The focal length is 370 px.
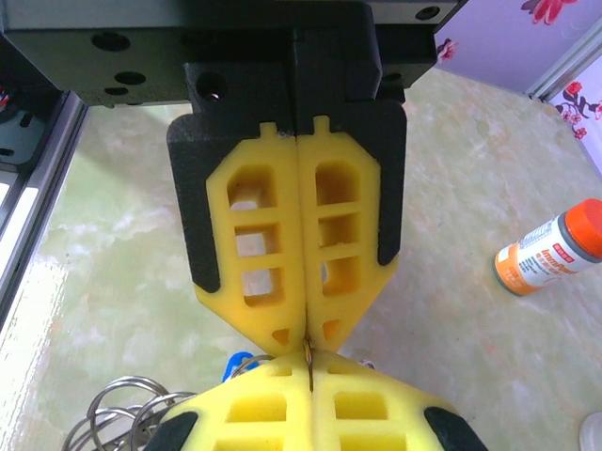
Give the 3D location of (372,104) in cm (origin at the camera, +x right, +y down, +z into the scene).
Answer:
(1.5, -2.7, 8.1)

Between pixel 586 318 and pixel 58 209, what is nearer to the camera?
pixel 58 209

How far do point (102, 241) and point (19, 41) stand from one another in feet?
0.752

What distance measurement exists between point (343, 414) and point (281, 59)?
7.8 cm

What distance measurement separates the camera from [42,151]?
0.290 meters

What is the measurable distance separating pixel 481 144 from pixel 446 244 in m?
0.209

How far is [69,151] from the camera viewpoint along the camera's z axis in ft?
0.989

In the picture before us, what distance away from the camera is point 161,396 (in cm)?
21.3

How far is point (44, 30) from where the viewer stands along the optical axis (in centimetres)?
6.4

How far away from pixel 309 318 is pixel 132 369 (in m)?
0.193

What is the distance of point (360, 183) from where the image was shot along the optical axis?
3.37 inches

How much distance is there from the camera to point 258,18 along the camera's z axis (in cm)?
7.3

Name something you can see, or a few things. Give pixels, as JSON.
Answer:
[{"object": "blue tag", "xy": [235, 362]}]

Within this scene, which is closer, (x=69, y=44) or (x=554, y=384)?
(x=69, y=44)

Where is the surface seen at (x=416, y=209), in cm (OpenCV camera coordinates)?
(12.3, -1.9, 39.9)

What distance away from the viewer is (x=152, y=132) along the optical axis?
13.19 inches

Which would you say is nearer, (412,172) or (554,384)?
(554,384)

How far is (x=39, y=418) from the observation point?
0.206 meters
